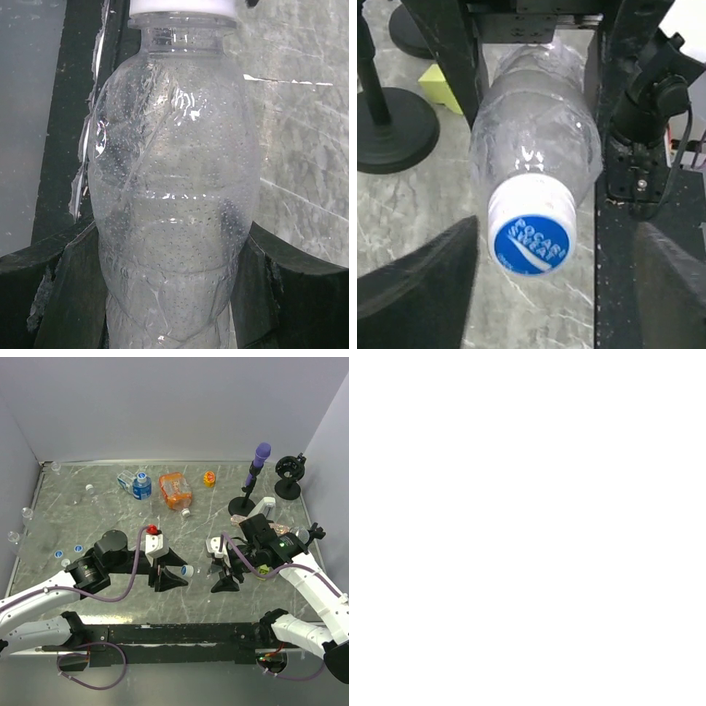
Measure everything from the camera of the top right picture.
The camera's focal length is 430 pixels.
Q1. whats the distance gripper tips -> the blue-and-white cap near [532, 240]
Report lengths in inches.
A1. The blue-and-white cap near [532, 240] lies roughly 0.6 inches from the fingertips.

